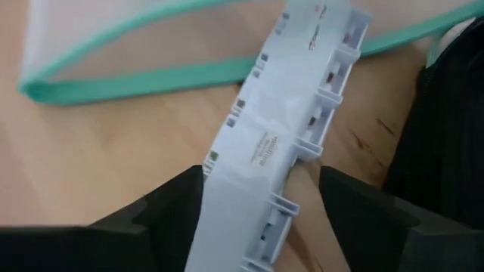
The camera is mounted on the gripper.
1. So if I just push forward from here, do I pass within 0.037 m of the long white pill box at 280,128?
Yes
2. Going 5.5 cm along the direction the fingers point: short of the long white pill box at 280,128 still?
No
